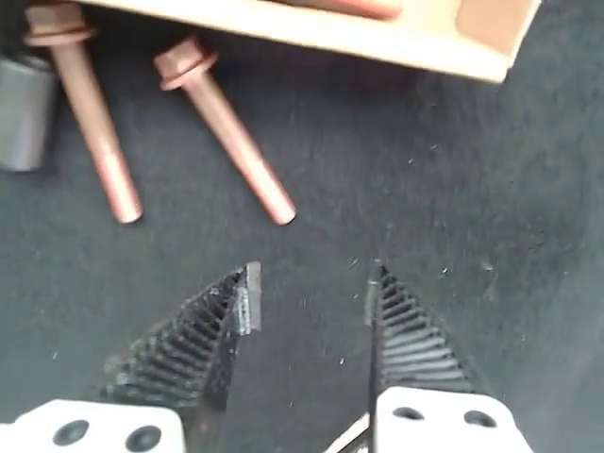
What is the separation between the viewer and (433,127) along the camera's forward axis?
5.82 inches

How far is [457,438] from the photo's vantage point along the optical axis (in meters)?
0.074

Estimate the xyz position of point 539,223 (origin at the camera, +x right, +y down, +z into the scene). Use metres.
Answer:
(0.093, 0.001, 0.163)

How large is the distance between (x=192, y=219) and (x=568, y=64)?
138 millimetres

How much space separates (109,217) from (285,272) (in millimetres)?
72

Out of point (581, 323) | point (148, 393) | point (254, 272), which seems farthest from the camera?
point (581, 323)

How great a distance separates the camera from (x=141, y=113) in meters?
0.146

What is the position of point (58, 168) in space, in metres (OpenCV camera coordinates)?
(-0.085, -0.019, 0.156)

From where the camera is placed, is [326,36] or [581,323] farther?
[581,323]

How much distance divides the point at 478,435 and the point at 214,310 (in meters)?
0.066

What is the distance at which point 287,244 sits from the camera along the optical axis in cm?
16.9

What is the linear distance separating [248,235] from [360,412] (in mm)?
111

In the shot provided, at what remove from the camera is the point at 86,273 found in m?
0.176

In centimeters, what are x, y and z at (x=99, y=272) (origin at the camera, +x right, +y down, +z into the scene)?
(-8.0, 2.1, 17.6)

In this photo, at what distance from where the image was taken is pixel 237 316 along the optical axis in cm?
11.7

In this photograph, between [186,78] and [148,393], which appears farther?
[186,78]

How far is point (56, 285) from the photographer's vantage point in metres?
0.179

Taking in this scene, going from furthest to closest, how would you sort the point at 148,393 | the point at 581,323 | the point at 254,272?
the point at 581,323
the point at 254,272
the point at 148,393

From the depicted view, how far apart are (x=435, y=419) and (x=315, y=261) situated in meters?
0.098

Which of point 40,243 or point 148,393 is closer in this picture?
point 148,393

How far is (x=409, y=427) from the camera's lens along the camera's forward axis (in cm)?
7.6

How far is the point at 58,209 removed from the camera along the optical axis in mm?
163

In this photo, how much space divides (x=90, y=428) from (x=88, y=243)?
0.112 metres
